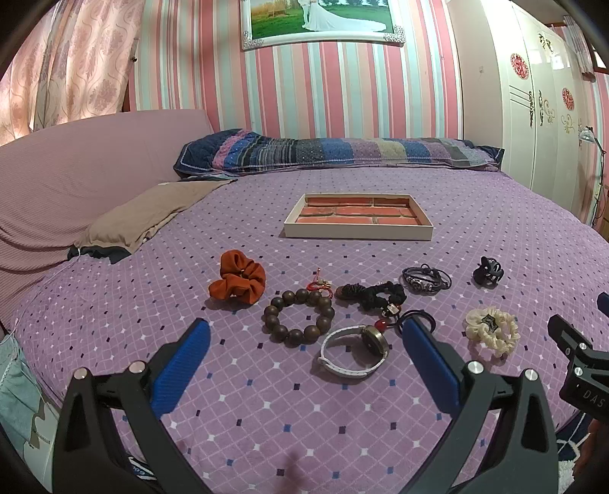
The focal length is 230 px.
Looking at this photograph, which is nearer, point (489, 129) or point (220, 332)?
point (220, 332)

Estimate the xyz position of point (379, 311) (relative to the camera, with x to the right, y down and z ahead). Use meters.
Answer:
(0.103, 0.086, 0.307)

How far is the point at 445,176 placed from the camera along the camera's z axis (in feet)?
3.399

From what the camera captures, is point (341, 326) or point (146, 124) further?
point (146, 124)

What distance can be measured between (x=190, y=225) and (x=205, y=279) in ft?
1.146

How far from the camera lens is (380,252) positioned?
444 mm

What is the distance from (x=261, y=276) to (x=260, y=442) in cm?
24.5

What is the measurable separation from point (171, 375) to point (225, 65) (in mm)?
2283

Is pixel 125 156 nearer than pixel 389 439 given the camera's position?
No

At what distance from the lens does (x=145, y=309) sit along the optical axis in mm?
325

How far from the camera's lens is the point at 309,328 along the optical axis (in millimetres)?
272

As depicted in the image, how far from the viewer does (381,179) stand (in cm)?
99.2

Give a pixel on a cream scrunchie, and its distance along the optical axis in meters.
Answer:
[492,330], 0.224 meters

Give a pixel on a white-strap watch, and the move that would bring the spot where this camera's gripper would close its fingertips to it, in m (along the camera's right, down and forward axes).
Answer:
(356, 352), offset (0.062, 0.089, 0.128)

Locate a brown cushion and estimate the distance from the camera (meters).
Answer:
(152, 213), 0.712 meters

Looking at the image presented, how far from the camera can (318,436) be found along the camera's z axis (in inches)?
6.93

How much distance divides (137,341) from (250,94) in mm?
2018

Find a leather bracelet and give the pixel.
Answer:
[424, 280]

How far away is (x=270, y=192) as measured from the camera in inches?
35.05

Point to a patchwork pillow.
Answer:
(335, 152)

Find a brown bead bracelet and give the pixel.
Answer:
[299, 317]

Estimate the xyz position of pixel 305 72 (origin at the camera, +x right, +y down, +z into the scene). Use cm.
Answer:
(0.4, -145.0, 152.7)

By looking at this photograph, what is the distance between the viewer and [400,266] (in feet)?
1.304
